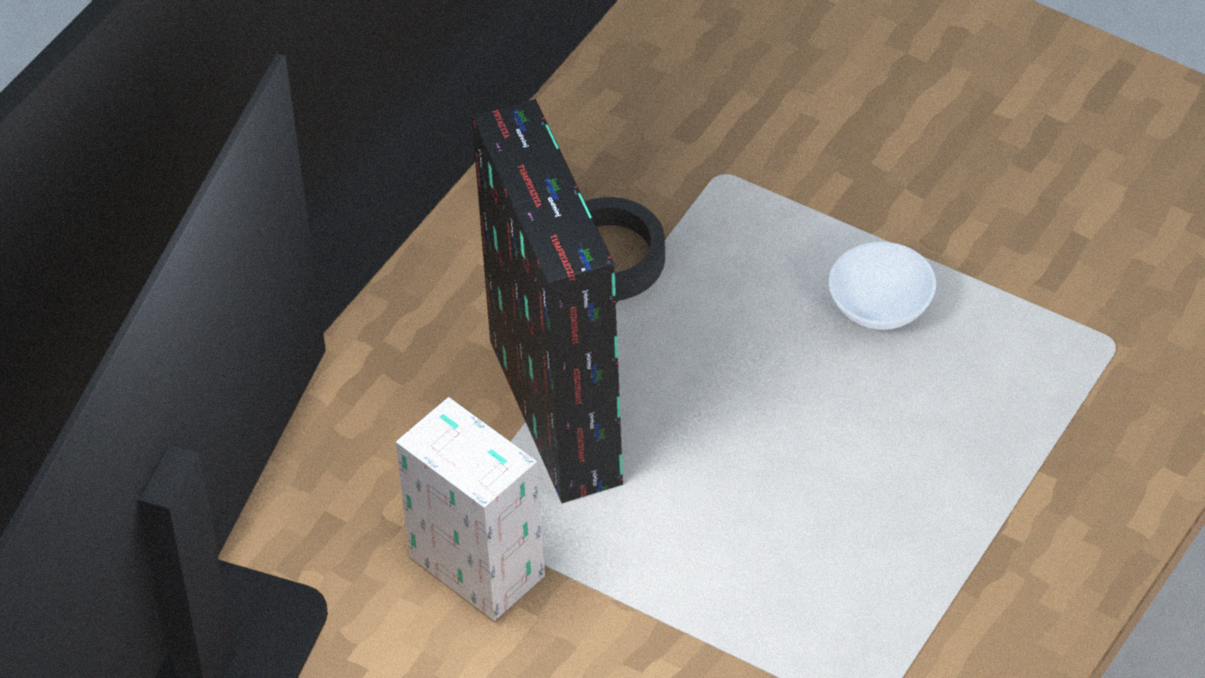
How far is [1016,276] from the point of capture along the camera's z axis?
3.31 meters

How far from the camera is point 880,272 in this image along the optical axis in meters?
3.30

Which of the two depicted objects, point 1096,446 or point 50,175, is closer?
point 50,175

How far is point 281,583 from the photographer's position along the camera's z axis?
311.3 cm

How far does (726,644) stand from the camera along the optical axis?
3072mm

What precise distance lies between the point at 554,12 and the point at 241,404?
0.75 meters

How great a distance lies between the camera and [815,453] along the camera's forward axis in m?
3.19

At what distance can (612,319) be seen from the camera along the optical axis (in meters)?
3.00

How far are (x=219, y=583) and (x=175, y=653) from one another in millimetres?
67

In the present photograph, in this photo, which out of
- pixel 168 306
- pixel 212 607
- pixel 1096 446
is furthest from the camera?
pixel 1096 446

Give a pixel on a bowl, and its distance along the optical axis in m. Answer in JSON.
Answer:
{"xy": [882, 285], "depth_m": 3.301}

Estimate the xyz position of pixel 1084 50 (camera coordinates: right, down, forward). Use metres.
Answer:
(0.446, -0.267, 3.477)

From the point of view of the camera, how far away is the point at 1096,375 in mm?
3236

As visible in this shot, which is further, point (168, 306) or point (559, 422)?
point (559, 422)

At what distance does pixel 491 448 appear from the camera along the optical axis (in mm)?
3004

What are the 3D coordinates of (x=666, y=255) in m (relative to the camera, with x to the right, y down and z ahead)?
(0.057, -0.074, 3.335)

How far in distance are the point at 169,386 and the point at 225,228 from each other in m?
0.13

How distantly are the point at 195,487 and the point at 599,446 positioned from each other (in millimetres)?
398
